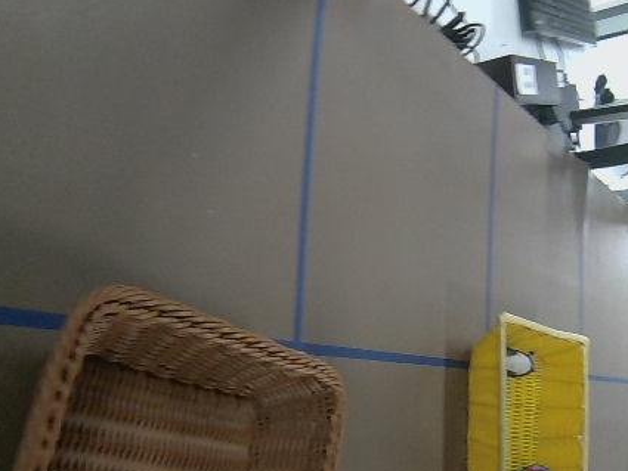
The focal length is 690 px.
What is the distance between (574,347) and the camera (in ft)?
3.245

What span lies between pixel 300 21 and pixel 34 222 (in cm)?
32.6

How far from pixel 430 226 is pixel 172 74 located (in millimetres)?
388

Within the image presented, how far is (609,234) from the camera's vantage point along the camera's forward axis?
1.385m

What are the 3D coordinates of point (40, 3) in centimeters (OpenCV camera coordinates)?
(-16.6, -14.0, 43.5)

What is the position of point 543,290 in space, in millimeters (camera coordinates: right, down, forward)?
(363, 86, 1069)

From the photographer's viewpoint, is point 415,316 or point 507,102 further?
point 507,102

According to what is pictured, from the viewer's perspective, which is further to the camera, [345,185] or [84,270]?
[345,185]

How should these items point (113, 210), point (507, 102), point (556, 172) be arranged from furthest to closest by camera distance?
1. point (556, 172)
2. point (507, 102)
3. point (113, 210)

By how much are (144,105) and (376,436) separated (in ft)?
1.278

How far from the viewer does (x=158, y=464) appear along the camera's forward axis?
454 mm

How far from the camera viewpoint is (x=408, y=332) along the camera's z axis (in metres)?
0.741

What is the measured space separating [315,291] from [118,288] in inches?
10.42

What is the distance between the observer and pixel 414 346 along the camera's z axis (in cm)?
74.7

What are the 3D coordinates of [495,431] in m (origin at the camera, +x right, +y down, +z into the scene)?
(0.210, 0.227, 0.772)

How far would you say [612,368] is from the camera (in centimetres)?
134.3

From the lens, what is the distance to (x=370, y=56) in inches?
28.48

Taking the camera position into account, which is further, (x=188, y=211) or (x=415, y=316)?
(x=415, y=316)

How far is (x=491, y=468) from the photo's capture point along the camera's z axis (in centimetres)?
76.8

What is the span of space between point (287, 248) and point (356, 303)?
0.370ft

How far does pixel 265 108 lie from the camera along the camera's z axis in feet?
1.929

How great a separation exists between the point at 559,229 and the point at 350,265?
61.6 centimetres

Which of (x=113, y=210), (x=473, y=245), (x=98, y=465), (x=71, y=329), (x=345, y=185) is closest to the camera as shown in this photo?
(x=71, y=329)
